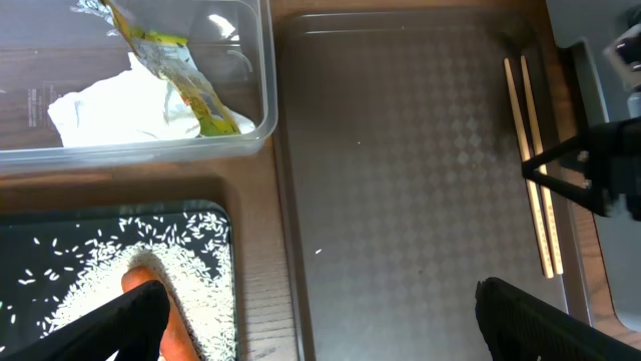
- Find the real distance, not the image one, between the tissue near <110, 105> and the wrapper near <190, 85>. Measure in centimetres. Round it. Return JSON.
- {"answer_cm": 9}
- Is the tissue near <110, 105> at less than 20 cm from the camera? Return JSON.
- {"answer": false}
- How far away does the black tray near <100, 213> sit from the point where this was shot (centimetres)? Round it. Return JSON.
- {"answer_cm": 29}
